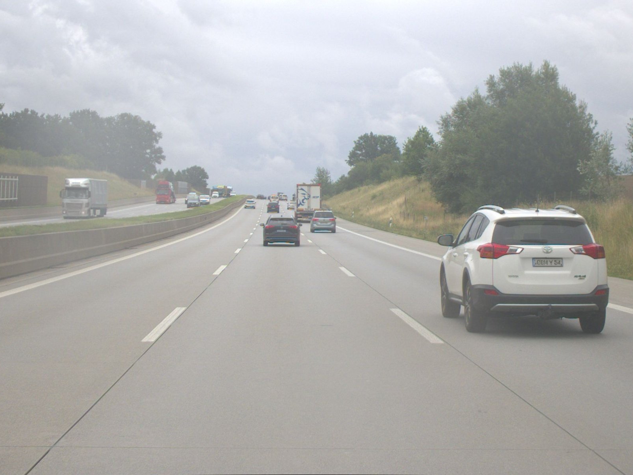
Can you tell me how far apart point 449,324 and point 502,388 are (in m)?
7.05

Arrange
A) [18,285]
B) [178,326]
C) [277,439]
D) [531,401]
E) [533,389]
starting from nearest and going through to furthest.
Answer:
1. [277,439]
2. [531,401]
3. [533,389]
4. [178,326]
5. [18,285]

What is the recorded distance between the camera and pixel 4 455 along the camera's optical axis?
8.54m

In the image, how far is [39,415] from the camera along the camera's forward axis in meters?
10.3

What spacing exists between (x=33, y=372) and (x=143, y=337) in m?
3.75

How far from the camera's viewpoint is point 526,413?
10.8 meters

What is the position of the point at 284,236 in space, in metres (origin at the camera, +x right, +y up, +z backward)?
(-1.46, 0.05, -60.92)

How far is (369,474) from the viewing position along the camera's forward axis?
318 inches

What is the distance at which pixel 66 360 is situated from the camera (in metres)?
14.1

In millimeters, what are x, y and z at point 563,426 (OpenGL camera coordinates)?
(1844, -1397, -10137)

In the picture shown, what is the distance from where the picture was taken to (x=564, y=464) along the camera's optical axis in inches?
339

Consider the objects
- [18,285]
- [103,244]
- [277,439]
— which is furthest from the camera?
[103,244]

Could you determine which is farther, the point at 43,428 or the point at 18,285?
the point at 18,285

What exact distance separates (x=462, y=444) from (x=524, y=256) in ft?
22.0

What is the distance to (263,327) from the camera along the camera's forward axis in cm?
1846

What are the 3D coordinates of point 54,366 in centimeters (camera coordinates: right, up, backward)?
(-262, -128, -1353)

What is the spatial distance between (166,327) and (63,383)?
6.13 metres

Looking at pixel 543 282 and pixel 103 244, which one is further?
pixel 103 244

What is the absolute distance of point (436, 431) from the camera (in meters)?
9.73

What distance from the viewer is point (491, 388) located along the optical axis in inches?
479

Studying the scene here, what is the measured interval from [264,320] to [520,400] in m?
8.55

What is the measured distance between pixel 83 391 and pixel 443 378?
3.48 metres

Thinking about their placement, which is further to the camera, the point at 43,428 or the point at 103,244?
the point at 103,244
